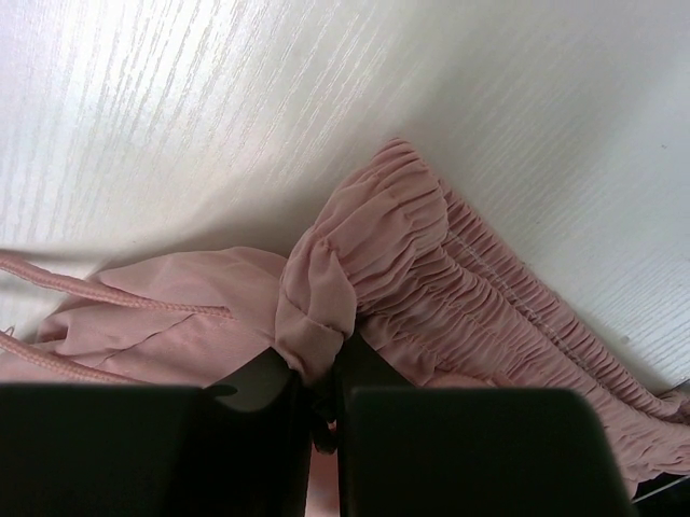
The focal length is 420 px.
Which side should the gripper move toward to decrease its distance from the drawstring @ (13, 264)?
Left
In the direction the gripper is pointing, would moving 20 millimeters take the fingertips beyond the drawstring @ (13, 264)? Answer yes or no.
Yes
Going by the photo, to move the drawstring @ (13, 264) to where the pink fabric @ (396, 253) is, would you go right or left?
Right
